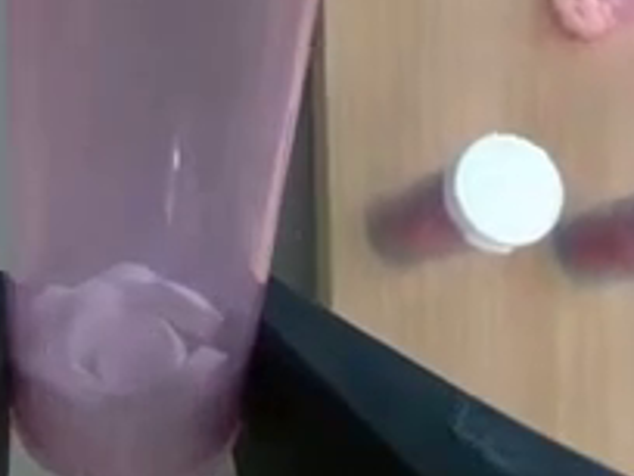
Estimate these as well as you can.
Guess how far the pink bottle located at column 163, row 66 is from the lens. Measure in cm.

7.0 centimetres

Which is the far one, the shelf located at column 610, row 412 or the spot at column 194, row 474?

the shelf located at column 610, row 412

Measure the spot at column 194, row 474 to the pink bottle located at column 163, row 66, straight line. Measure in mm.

43 millimetres

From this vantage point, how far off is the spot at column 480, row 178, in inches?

10.1 inches

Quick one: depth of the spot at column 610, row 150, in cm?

34.0 centimetres

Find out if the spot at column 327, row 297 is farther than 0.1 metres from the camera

yes

